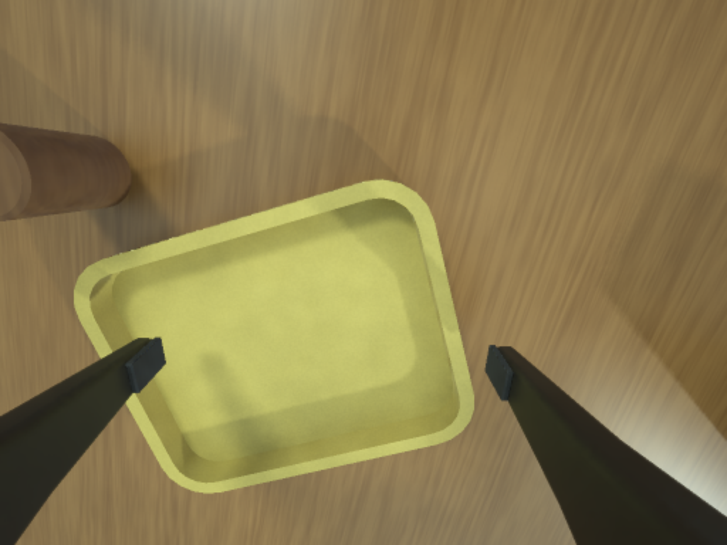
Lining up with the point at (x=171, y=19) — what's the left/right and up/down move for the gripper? 4.6 cm to the left, 9.9 cm up.
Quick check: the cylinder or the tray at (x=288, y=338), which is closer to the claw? The tray.
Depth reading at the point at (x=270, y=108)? 11.0 cm.
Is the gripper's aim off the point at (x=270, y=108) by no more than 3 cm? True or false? False.
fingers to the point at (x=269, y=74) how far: 9.0 cm.
